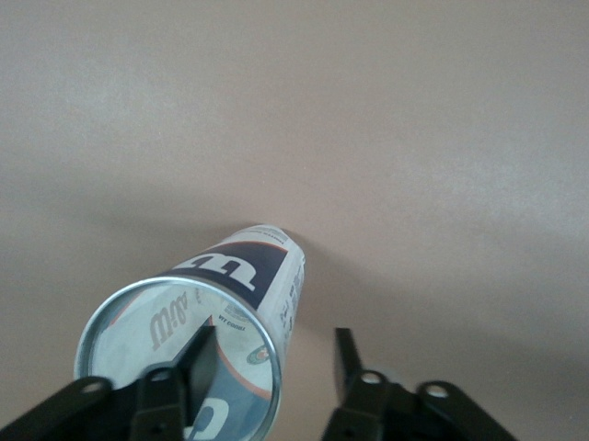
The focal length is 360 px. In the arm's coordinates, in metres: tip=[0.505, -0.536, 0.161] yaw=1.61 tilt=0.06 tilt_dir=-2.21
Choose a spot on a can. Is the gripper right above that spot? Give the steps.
Can: pixel (242, 284)
Where the gripper would land: (275, 359)
Error right in the picture ≈ -0.010 m
Error up in the picture ≈ 0.038 m
Picture right, in the arm's axes = (cos(yaw), sin(yaw)) = (cos(1.61), sin(1.61)) = (-0.039, 0.999)
Picture up, in the arm's axes = (-sin(yaw), cos(yaw)) = (-0.999, -0.039)
Move = error right · picture right + error up · picture up = -0.010 · (-0.039, 0.999) + 0.038 · (-0.999, -0.039) = (-0.038, -0.011) m
Target = tip + move = (0.505, -0.536) + (-0.038, -0.011) = (0.467, -0.547) m
Length of the move = √((-0.038)² + (-0.011)²) = 0.040 m
Lined up (within 0.02 m)? 0.040 ≥ 0.02, so no
